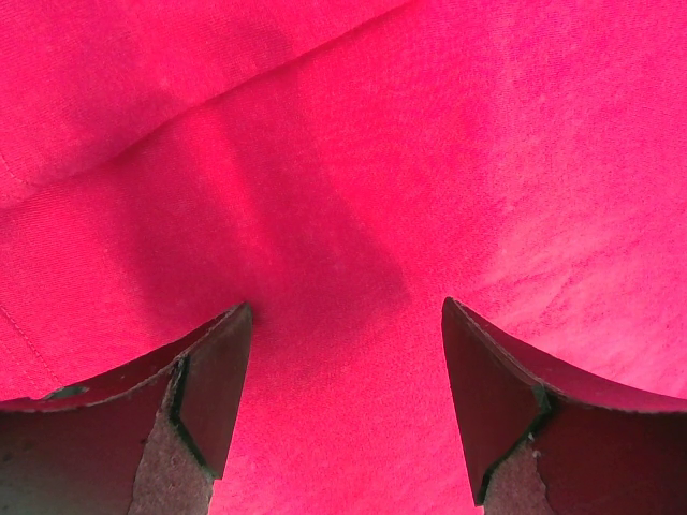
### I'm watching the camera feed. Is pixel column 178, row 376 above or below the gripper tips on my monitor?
Pixel column 178, row 376 appears below the gripper tips in the 2D image.

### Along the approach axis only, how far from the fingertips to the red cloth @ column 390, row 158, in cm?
The red cloth @ column 390, row 158 is 3.7 cm ahead.

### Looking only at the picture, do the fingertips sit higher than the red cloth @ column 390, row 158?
No.

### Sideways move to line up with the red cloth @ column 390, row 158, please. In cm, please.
Best guess: 1.6 cm right.

